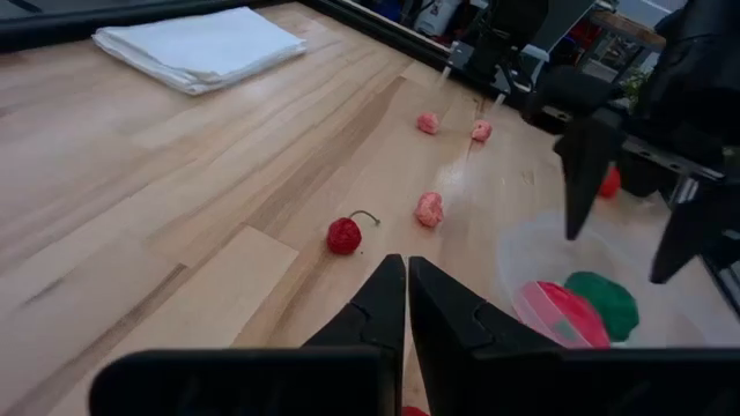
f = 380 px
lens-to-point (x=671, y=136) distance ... 247 mm
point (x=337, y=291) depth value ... 250 mm
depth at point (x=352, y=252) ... 280 mm
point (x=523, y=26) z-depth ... 604 mm
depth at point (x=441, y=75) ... 680 mm
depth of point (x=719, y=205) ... 237 mm
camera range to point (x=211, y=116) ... 343 mm
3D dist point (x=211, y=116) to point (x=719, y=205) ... 394 mm
